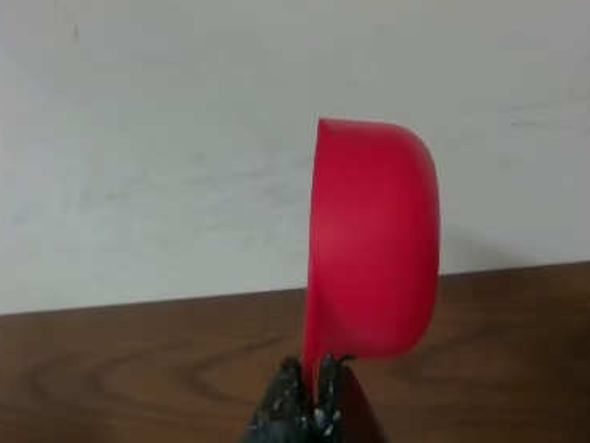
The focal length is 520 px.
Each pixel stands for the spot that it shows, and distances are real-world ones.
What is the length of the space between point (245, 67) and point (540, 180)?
0.828 ft

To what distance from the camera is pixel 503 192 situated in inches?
16.62

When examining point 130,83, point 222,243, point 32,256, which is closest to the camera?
point 130,83

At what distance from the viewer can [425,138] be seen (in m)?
0.41

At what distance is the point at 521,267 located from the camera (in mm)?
461

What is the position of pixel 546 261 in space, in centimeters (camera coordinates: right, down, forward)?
(22.3, 3.5, 45.1)

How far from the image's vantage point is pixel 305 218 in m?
0.48

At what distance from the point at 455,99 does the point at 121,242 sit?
0.37m

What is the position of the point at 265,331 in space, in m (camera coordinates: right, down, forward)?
(-0.028, 0.107, 0.501)

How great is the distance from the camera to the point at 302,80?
40.7 centimetres

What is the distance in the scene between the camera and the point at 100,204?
1.737 ft

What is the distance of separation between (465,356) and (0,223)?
509mm

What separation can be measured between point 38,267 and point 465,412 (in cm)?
49.9

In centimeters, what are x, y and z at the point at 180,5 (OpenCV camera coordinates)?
(-8.8, -16.5, 39.7)

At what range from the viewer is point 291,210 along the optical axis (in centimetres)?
47.9

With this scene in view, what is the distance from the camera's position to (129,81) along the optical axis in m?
0.44

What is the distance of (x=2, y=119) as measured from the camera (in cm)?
49.7

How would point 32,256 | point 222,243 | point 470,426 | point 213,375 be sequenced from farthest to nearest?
point 32,256 → point 222,243 → point 213,375 → point 470,426

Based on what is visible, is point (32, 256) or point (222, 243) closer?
point (222, 243)

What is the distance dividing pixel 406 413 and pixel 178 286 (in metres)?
0.30

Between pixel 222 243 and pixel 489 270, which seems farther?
pixel 222 243

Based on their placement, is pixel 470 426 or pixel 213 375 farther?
pixel 213 375

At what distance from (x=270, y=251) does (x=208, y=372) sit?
129 millimetres
